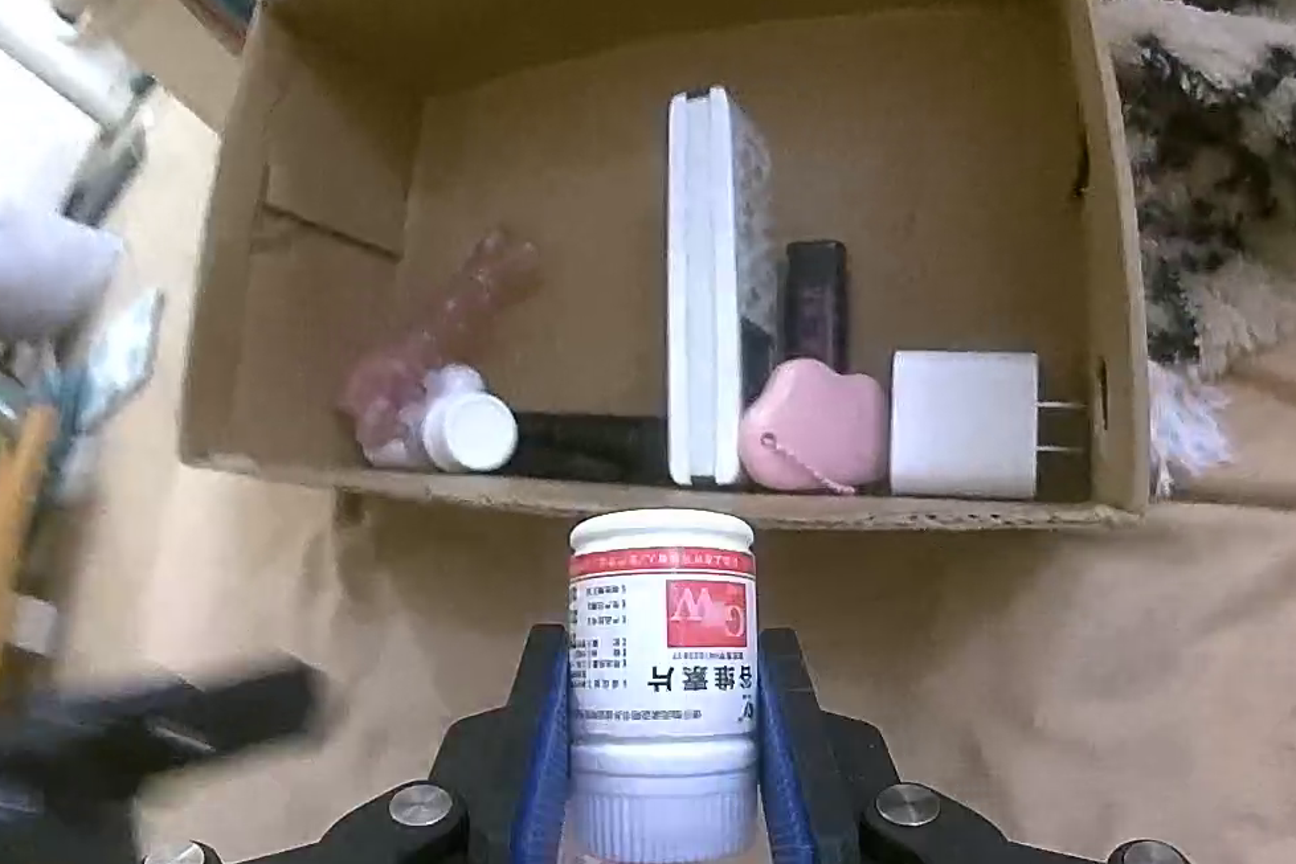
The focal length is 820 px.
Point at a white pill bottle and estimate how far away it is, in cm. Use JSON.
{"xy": [662, 683], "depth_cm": 10.2}
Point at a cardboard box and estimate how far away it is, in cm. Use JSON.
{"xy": [1103, 154], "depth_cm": 14.8}
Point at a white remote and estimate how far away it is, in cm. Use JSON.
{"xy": [702, 286], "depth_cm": 23.3}
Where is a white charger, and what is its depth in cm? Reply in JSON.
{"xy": [964, 425], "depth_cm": 21.6}
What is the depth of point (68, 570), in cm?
125.3
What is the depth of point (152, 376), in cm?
135.2
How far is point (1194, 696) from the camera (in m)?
0.181
